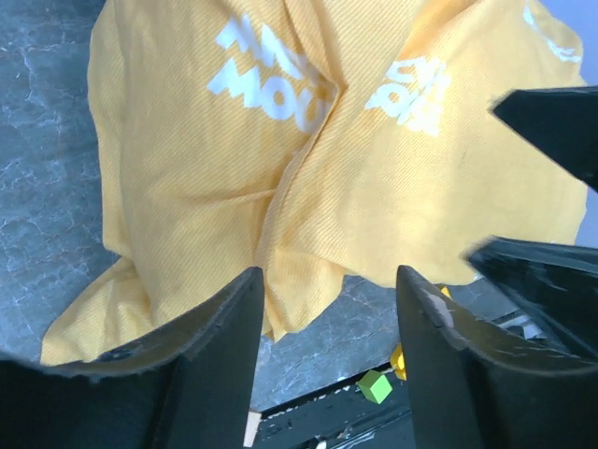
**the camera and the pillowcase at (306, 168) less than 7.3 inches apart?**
no

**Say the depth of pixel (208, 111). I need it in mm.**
253 millimetres

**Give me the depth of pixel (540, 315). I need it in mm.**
125 millimetres

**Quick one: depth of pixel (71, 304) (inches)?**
13.7 inches

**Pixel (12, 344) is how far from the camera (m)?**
0.327 metres

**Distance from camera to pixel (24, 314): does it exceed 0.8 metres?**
no

